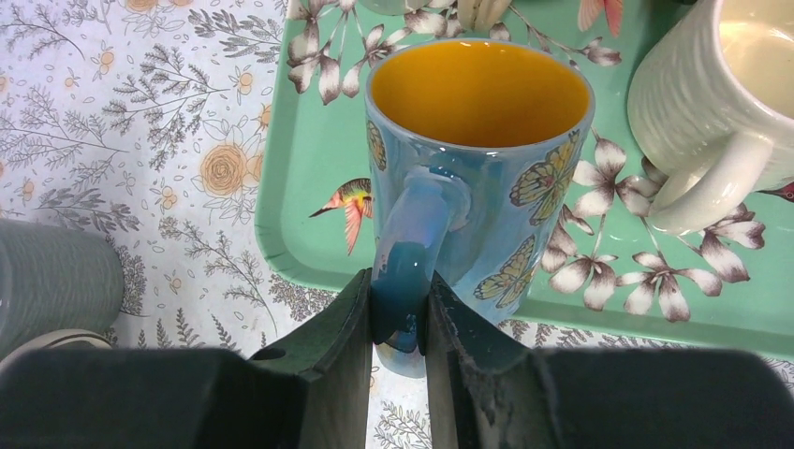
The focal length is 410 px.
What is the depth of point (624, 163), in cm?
23.9
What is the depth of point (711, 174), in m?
0.166
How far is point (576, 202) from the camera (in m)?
0.243
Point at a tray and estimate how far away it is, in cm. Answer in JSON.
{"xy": [740, 317], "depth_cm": 21.9}
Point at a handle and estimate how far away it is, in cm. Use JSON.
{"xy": [431, 206], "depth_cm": 12.1}
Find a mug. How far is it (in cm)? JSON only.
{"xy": [710, 107], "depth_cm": 17.0}
